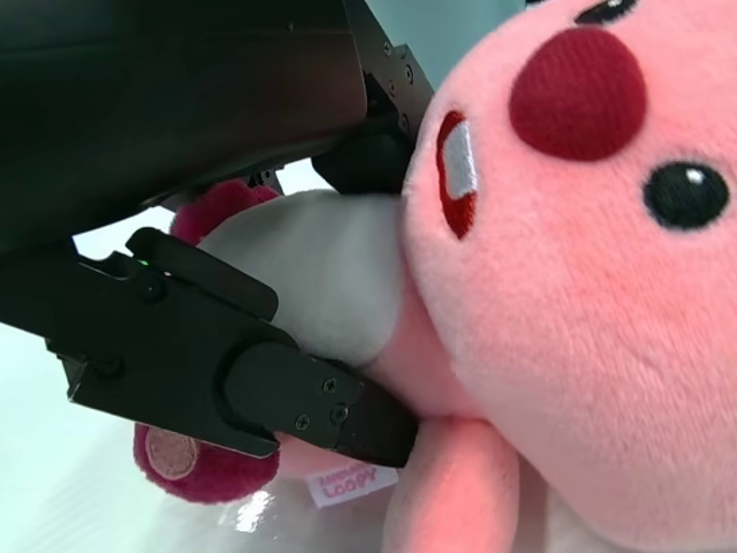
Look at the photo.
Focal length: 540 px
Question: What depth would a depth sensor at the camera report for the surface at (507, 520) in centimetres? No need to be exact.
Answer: about 10 centimetres

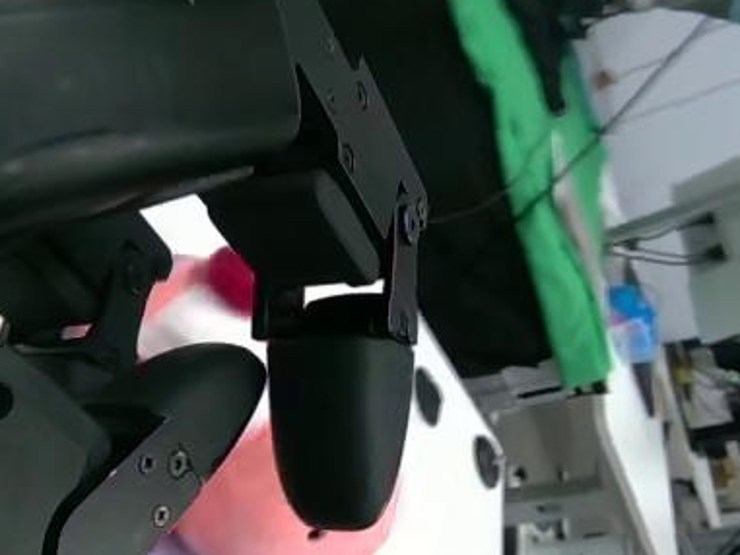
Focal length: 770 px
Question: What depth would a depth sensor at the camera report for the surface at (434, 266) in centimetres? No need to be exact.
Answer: about 100 centimetres

